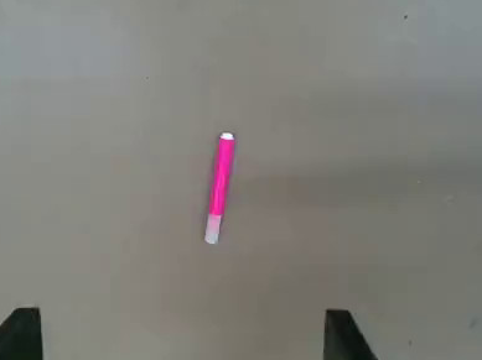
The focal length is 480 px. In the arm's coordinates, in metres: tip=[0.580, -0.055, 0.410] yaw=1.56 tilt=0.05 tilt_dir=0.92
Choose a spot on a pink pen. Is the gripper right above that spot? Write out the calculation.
Pink pen: at (219, 186)
Where the gripper would land: (196, 150)
Gap right in the picture ~ 0.026 m
Gap up in the picture ~ -0.042 m
Picture right, in the arm's axes = (cos(yaw), sin(yaw)) = (cos(1.56), sin(1.56)) = (0.011, 1.000)
Picture up, in the arm's axes = (-sin(yaw), cos(yaw)) = (-1.000, 0.011)
Move = gap right * picture right + gap up * picture up = 0.026 * (0.011, 1.000) + (-0.042) * (-1.000, 0.011) = (0.042, 0.026) m
Goal = tip + move = (0.580, -0.055) + (0.042, 0.026) = (0.622, -0.029) m
Distance to move = sqrt(0.042**2 + 0.026**2) = 0.049 m
Lined up (within 0.02 m)? 0.049 >= 0.02, so no
